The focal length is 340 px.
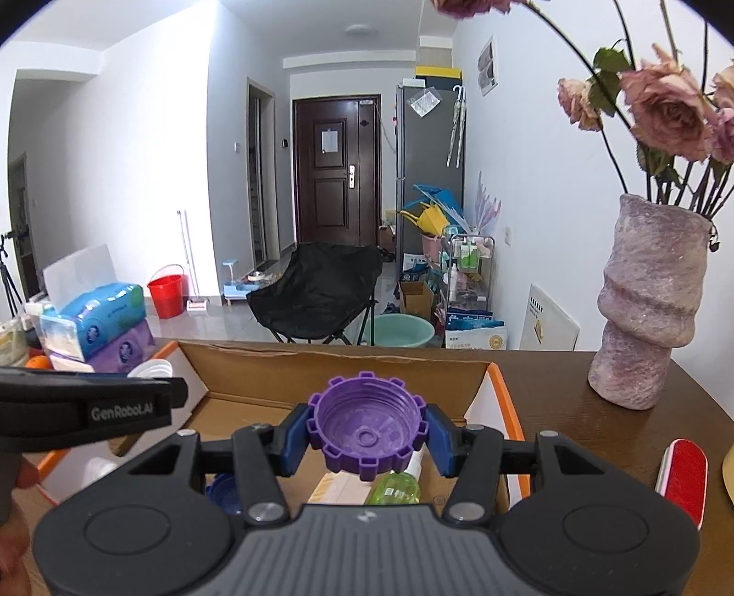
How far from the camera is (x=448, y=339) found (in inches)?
59.96

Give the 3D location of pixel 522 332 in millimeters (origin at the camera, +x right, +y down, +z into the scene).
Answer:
(649, 6, 1343)

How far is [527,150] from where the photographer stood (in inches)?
48.02

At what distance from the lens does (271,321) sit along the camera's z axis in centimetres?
141.5

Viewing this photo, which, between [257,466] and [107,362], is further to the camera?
[107,362]

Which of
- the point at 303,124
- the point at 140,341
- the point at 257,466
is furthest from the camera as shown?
the point at 303,124

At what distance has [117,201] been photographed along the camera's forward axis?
2.255 meters

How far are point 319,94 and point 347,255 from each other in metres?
3.473

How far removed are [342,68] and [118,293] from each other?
179.11 inches

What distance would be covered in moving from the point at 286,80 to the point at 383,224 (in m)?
2.427

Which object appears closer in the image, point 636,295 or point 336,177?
point 636,295

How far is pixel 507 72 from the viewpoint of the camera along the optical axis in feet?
4.107

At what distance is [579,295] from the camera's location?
2.941ft

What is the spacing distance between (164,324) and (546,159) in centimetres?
272.5

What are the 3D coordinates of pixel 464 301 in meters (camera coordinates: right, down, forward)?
(0.535, -0.165, 1.871)

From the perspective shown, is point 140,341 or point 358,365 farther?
point 140,341

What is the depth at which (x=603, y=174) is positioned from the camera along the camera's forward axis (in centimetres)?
70.4

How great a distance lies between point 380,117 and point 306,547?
4.649 metres

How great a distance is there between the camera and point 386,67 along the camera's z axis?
134.02 inches

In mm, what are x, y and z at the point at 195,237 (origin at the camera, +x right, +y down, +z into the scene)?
(-1379, -747, 2396)

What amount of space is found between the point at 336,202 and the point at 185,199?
7.837 ft

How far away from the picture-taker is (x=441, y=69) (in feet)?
7.344

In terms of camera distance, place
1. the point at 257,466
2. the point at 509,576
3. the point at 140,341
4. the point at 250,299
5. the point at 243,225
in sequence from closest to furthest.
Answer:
the point at 509,576
the point at 257,466
the point at 140,341
the point at 250,299
the point at 243,225
